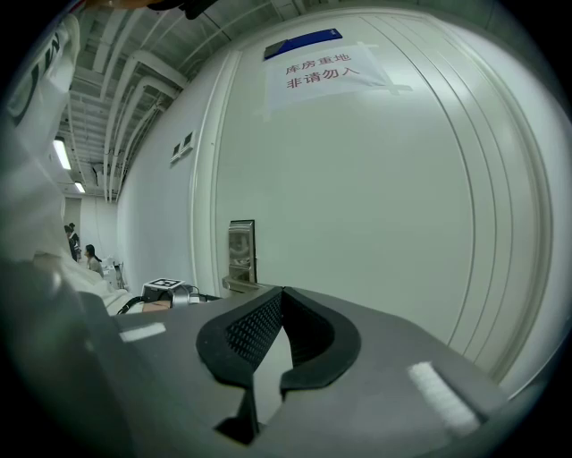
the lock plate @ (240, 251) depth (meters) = 0.29
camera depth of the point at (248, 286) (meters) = 0.23
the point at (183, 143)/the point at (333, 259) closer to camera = point at (333, 259)
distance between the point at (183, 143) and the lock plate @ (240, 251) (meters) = 0.54
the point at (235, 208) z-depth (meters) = 0.30
